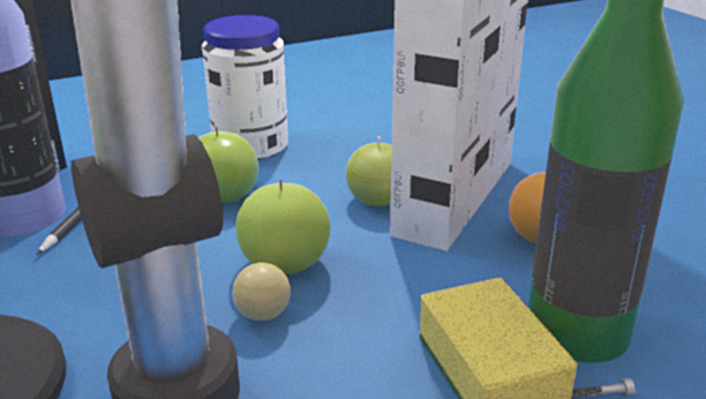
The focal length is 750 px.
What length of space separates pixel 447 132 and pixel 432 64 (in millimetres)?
56

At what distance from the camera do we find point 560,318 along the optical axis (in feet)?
1.687

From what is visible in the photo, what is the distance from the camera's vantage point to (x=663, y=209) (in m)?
0.706

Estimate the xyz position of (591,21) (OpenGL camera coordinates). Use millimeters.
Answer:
(402, 300, -1254)

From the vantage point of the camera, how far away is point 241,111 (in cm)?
76.5

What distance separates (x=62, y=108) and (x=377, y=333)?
0.574 meters

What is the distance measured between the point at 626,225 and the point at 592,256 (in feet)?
0.099

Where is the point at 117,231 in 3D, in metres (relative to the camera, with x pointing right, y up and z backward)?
(-0.121, -0.016, -0.388)

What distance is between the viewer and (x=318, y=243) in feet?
1.943

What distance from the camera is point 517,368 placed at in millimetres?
459

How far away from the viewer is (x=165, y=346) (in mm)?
445

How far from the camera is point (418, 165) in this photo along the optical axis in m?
0.620

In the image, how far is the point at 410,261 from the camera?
2.077ft

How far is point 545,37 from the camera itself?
117.7cm

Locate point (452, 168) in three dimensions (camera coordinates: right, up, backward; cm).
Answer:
(8.1, 2.5, -60.7)
